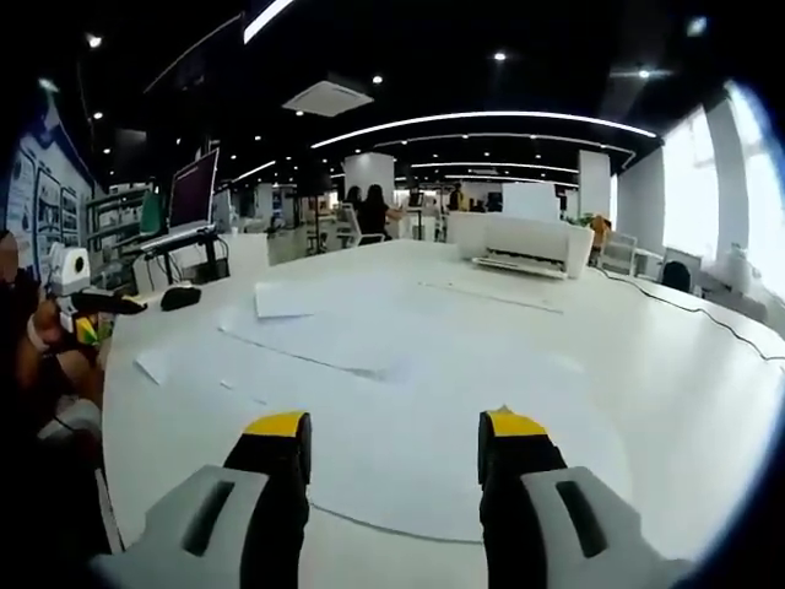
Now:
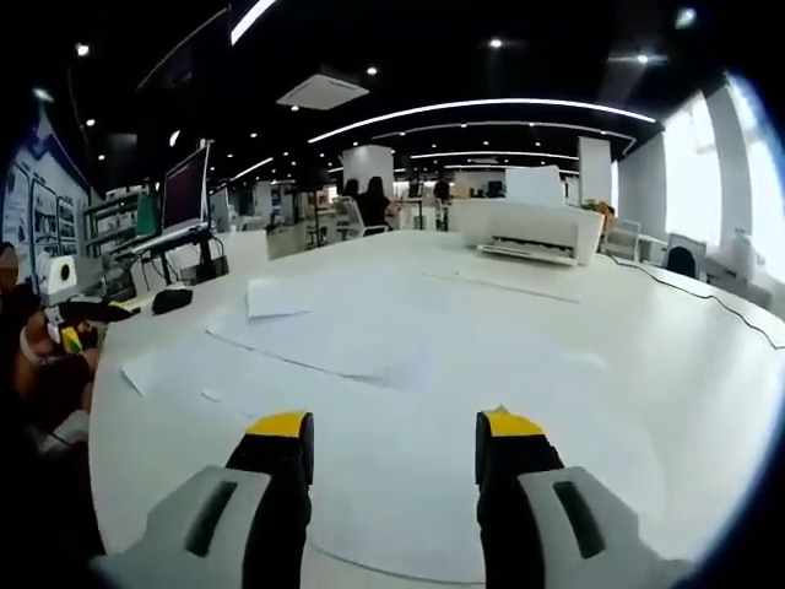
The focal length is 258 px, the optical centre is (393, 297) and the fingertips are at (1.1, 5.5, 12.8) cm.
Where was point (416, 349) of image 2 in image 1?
[412, 351]
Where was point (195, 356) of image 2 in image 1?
[208, 350]
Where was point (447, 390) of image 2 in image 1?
[438, 389]
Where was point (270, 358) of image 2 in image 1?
[280, 354]
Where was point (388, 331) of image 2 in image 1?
[386, 335]
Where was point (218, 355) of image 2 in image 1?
[231, 350]
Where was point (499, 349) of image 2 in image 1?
[486, 353]
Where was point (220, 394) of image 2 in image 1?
[234, 384]
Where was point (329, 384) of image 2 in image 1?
[336, 378]
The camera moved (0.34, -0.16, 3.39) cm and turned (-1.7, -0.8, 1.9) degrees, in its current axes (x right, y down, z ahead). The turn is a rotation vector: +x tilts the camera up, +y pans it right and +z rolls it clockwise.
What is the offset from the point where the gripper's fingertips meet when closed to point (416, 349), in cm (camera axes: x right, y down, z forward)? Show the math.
Same point in image 1: (412, 351)
Lens distortion: small
Without the rotation = (412, 351) rotated by (1.7, 0.8, -1.9) degrees = (417, 342)
Disparity in y = 342 - 349 = -7 px, too small to triangulate
Depth ≈ 25.0 cm
Right of the camera = (x - centre x) × depth / focal length = (416 - 393) × 25.0 / 258 = 2.2 cm
Down from the camera = (y - centre y) × depth / focal length = (349 - 297) × 25.0 / 258 = 5.0 cm
Offset = (right, down, depth) - fingertips = (2.2, 5.0, 25.0) - (1.1, 5.5, 12.8) = (1.1, -0.5, 12.2) cm
If I closed now, would that point be between the fingertips? no
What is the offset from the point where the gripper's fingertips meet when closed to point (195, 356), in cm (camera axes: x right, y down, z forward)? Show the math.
Same point in image 1: (208, 350)
Lens distortion: too large to triangulate
Depth ≈ 23.0 cm
Right of the camera ≈ -23.0 cm
Down from the camera ≈ 6.8 cm
Offset = (right, down, depth) - fingertips = (-23.0, 6.8, 23.0) - (1.1, 5.5, 12.8) = (-24.1, 1.3, 10.2) cm
If I closed now, would that point be between the fingertips? no
